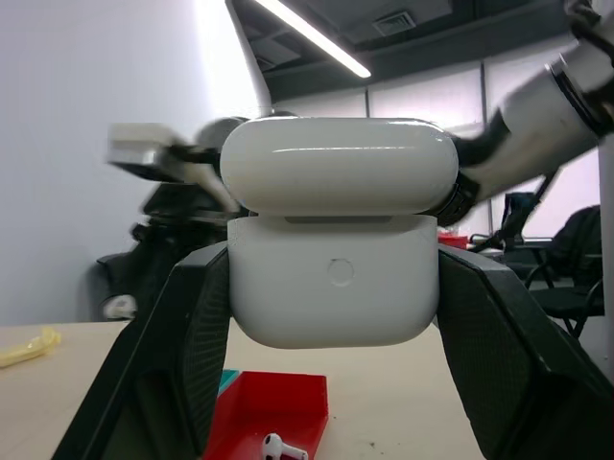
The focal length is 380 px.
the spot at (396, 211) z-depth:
84 millimeters
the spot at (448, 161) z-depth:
80 millimeters
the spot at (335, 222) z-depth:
89 millimeters
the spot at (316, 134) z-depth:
79 millimeters
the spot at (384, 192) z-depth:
79 millimeters
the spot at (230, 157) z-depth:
81 millimeters
